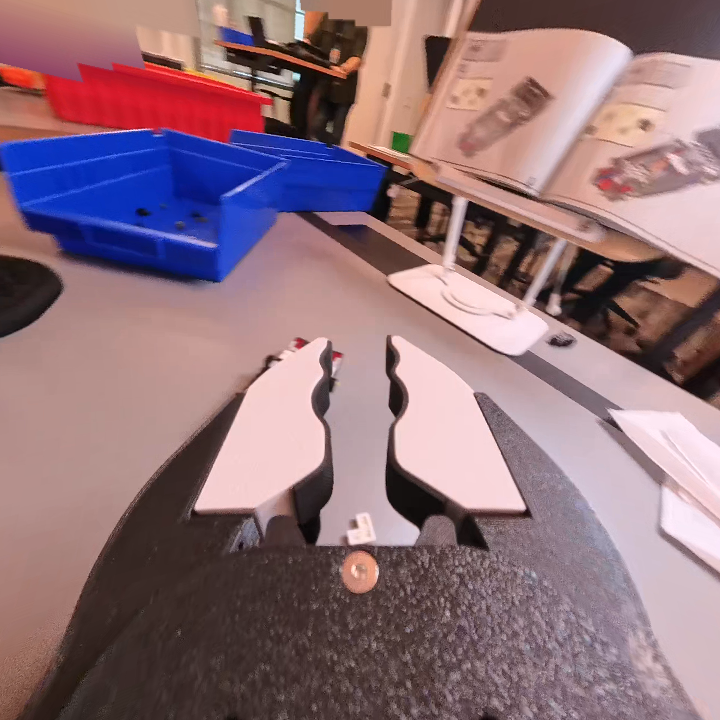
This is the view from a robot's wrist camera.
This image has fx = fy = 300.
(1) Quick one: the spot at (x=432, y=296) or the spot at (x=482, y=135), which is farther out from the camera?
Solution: spot at (x=432, y=296)
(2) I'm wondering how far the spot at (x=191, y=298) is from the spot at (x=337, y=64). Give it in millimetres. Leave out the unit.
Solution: 3897
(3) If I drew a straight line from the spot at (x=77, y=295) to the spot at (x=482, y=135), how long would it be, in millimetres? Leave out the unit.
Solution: 463
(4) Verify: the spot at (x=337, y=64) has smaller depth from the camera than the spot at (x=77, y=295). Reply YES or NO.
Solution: NO
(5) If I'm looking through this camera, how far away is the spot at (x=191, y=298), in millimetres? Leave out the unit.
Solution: 337
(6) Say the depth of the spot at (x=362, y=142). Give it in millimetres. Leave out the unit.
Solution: 4927
